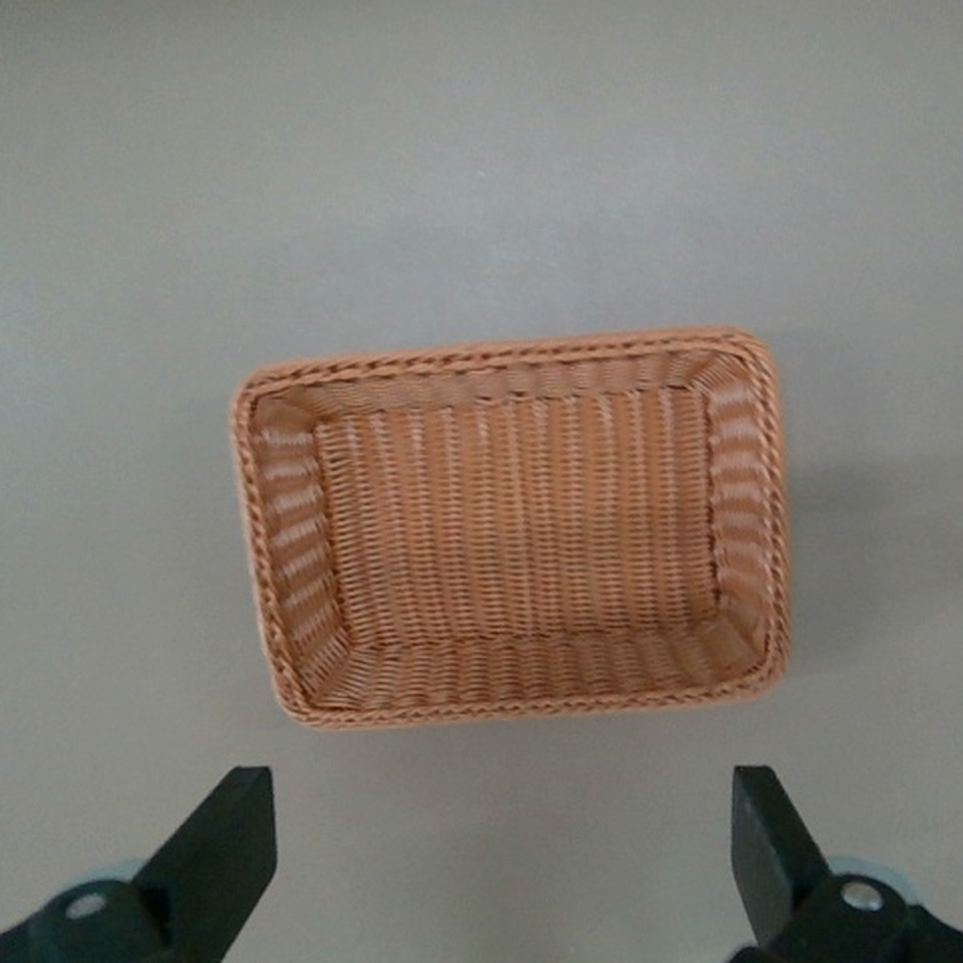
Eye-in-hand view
Q: Compute the distance along the gripper's forward axis from the finger tips to the brown basket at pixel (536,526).
[1] 38.8 centimetres
[2] 20.8 centimetres
A: 1
